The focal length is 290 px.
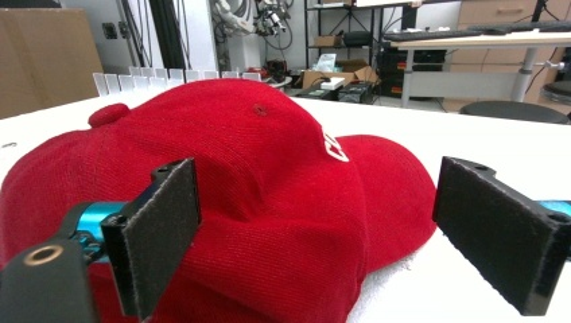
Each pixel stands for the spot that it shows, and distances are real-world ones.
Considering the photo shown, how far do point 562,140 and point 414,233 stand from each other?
0.25 metres

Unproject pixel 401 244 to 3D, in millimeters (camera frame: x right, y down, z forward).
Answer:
(67, 48, 169)

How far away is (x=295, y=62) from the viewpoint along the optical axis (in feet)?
11.68

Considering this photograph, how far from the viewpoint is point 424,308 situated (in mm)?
143

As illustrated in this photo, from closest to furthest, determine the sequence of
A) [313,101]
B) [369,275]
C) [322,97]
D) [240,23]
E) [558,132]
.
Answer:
[369,275] → [558,132] → [313,101] → [322,97] → [240,23]

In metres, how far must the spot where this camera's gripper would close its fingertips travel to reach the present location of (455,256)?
0.12

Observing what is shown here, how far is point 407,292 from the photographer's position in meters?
0.15

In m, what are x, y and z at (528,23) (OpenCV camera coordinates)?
(1.195, -0.676, 1.429)

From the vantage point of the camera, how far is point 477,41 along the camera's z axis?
3.986 feet

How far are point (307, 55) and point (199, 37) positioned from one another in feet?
4.45

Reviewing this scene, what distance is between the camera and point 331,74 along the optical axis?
2616 mm

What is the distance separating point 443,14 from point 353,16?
1.01m

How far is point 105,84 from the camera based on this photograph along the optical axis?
471 millimetres

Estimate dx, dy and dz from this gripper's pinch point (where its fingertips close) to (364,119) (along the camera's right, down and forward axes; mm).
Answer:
(98, -63, 282)

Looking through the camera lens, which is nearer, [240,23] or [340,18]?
[240,23]

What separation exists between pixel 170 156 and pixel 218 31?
3.20m

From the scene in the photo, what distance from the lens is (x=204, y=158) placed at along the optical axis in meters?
0.12

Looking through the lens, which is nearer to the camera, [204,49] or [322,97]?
[322,97]

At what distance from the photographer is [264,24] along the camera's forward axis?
303.1 cm

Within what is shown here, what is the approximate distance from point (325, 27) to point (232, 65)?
1.18 meters

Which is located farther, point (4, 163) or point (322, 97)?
point (322, 97)

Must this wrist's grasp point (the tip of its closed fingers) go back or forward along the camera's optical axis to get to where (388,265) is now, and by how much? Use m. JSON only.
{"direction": "forward", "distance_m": 0.056}

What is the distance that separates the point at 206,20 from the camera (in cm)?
226.8

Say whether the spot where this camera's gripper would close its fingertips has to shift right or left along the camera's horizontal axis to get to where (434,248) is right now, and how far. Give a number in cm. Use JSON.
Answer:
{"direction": "right", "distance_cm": 8.3}

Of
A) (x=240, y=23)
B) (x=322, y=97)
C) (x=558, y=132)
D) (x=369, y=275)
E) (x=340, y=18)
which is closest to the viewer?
(x=369, y=275)

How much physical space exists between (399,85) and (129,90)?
2.72 meters

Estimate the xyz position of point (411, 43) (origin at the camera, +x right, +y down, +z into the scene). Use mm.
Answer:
(558, -520, 1290)
